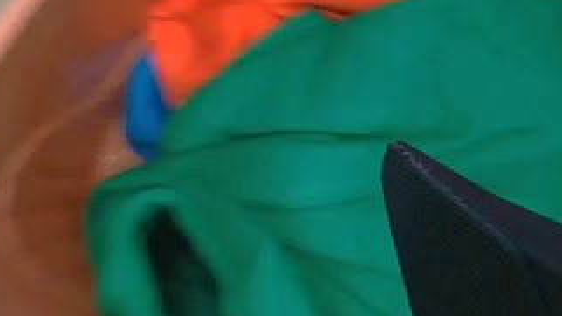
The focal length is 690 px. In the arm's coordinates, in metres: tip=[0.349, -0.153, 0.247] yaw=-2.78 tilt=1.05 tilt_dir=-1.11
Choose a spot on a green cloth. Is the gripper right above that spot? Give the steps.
Green cloth: at (250, 290)
Where the gripper would land: (252, 176)
Gap right in the picture ≈ 0.000 m
Gap up in the picture ≈ -0.044 m
Picture right, in the arm's axes = (cos(yaw), sin(yaw)) = (cos(-2.78), sin(-2.78)) = (-0.935, -0.354)
Picture up, in the arm's axes = (-sin(yaw), cos(yaw)) = (0.354, -0.935)
Move = gap right × picture right + gap up × picture up = 0.000 × (-0.935, -0.354) + (-0.044) × (0.354, -0.935) = (-0.016, 0.041) m
Goal = tip + move = (0.349, -0.153) + (-0.016, 0.041) = (0.333, -0.112) m
Distance to move = √((-0.016)² + 0.041²) = 0.044 m
Lined up (within 0.02 m)? 0.044 ≥ 0.02, so no
